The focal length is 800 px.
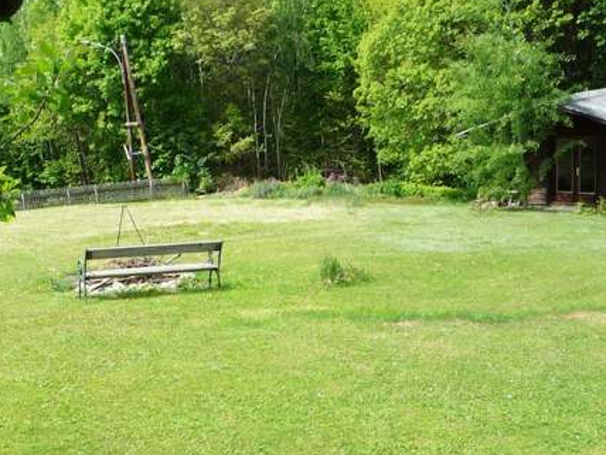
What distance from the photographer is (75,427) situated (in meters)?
9.50

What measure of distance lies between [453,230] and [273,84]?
104 ft

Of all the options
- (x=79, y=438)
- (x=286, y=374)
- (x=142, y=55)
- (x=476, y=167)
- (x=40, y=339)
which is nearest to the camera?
(x=79, y=438)

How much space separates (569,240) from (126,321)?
15.2 m

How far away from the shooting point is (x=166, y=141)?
2170 inches

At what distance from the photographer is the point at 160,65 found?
51.7 m

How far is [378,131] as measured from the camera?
47.1m

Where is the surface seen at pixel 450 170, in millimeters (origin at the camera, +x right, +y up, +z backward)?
(7250, 2679, -40276)

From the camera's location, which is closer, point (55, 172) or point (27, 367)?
point (27, 367)

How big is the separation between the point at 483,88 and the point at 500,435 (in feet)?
85.3

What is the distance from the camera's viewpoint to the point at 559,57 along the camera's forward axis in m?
34.1

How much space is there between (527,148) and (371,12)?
25.7m

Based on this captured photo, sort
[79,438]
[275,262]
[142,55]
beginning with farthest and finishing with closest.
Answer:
[142,55], [275,262], [79,438]

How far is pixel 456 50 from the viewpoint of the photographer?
4337 cm

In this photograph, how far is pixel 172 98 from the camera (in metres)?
54.2

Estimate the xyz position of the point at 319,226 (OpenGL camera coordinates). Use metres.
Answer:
(0.60, 0.00, -30.38)

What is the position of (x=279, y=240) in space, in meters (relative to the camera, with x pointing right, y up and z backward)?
(-0.78, -0.46, -26.37)

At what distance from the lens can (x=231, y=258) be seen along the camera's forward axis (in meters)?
22.3

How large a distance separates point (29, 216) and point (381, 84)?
20685 mm

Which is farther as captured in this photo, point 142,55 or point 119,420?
point 142,55

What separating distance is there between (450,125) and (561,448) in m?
33.3

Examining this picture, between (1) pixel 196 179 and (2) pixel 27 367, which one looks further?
(1) pixel 196 179

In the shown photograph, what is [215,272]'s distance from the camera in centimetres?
1914
